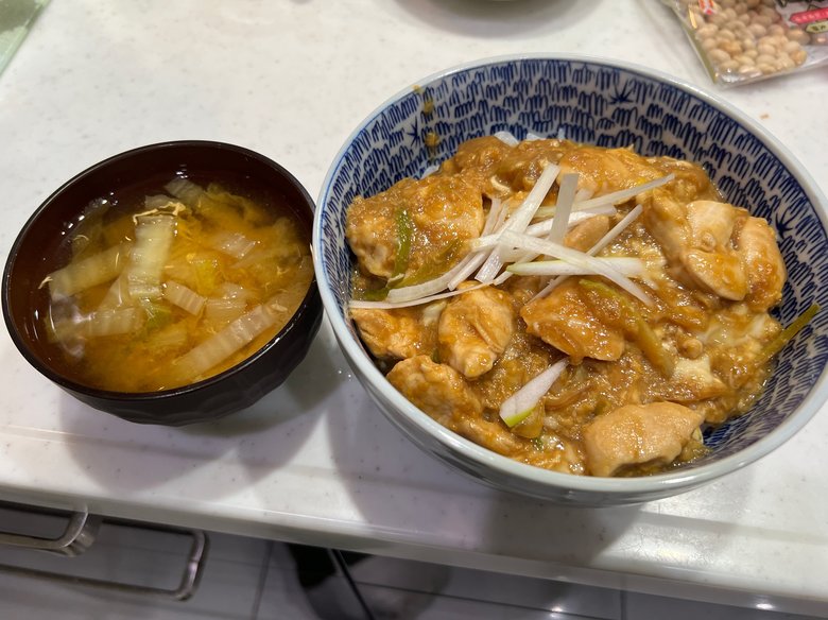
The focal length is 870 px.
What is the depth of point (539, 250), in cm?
27.6
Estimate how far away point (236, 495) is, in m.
0.302
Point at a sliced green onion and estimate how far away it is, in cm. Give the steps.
Location: (611, 196)
Edges: (537, 216), (674, 177)
Size in the image = sqrt((674 - 537)^2 + (216 - 177)^2) = 142 px
Real size ≈ 4.7 cm
Depth = focal length * real size / size in the image = 870 * 4.7 / 142 = 28.8 cm
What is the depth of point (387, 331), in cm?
27.9
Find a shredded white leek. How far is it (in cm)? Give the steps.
Location: (575, 259)
Edges: (505, 231), (651, 300)
Size in the image = sqrt((651 - 505)^2 + (300 - 231)^2) = 161 px
Real size ≈ 5.1 cm
Depth = focal length * real size / size in the image = 870 * 5.1 / 161 = 27.6 cm
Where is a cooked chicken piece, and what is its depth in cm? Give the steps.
Location: (427, 218)
Edges: (348, 243), (481, 196)
Size in the image = sqrt((481 - 348)^2 + (243 - 196)^2) = 141 px
Real size ≈ 4.8 cm
Depth = focal length * real size / size in the image = 870 * 4.8 / 141 = 29.6 cm
